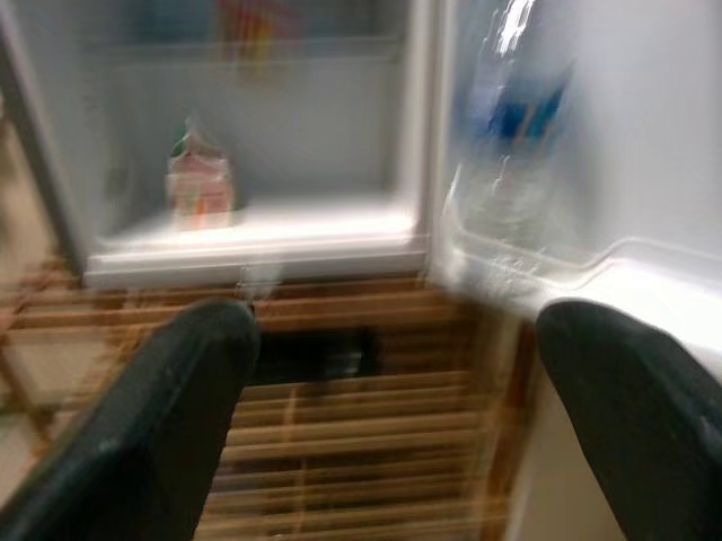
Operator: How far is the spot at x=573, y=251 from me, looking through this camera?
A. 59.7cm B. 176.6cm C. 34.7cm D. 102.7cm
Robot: C
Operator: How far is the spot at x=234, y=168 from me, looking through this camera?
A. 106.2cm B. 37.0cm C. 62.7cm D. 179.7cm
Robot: C
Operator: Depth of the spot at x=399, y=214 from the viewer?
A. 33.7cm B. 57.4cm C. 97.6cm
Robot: B
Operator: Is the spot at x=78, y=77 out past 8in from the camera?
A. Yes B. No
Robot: A
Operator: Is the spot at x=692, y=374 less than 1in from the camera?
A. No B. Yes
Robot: A
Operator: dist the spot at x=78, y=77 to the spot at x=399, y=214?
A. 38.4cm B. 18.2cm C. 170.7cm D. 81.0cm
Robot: A
